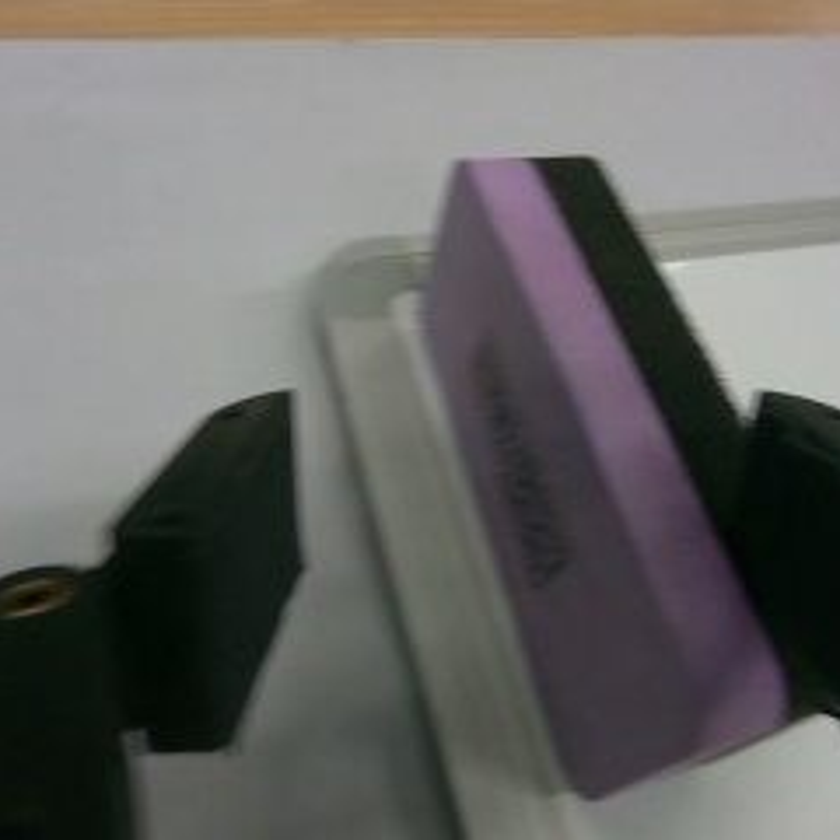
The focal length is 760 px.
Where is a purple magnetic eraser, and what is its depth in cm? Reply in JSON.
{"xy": [659, 684], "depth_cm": 9.9}
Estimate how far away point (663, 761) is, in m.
0.102
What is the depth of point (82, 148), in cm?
20.9
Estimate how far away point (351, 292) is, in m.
0.181
